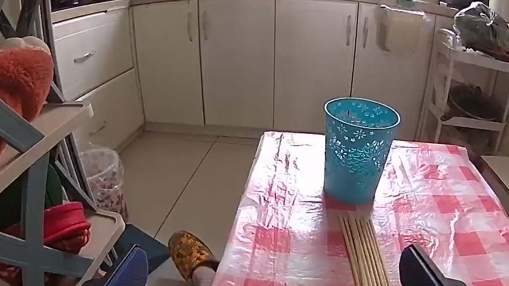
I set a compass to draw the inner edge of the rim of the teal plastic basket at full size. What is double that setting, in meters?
0.125 meters

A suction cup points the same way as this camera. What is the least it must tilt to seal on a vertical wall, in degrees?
28 deg

